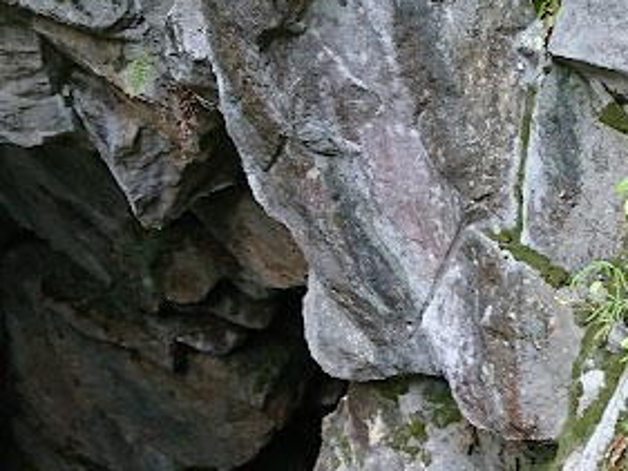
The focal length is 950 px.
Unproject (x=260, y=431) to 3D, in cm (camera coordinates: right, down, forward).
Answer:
(-54, 212, 1059)

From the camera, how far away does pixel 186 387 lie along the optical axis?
10.7 metres

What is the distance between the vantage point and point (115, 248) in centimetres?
1036

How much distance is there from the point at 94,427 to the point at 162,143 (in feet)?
15.1

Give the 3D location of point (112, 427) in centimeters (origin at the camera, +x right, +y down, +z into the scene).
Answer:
(-217, 217, 1143)

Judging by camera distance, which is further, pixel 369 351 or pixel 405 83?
pixel 369 351

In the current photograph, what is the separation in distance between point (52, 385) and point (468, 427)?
288 inches

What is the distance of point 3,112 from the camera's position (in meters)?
9.14

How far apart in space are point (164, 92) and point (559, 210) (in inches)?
162

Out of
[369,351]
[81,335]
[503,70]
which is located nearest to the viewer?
[503,70]

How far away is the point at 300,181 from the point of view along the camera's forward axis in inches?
229

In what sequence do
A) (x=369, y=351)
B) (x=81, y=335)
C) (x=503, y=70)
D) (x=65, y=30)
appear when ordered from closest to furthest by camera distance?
(x=503, y=70)
(x=369, y=351)
(x=65, y=30)
(x=81, y=335)

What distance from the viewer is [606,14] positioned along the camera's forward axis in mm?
4348

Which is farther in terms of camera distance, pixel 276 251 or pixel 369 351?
pixel 276 251

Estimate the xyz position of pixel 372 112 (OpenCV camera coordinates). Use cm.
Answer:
(33, -66, 523)

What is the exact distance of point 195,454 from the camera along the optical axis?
1091cm

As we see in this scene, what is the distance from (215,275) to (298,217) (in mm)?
3958

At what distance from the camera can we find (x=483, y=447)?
5505 millimetres

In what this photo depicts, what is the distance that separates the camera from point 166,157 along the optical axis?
8325 mm

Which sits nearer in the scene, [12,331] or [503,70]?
[503,70]

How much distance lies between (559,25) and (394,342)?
7.18ft

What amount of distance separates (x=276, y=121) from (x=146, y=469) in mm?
6581

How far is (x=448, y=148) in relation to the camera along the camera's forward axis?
5039 mm
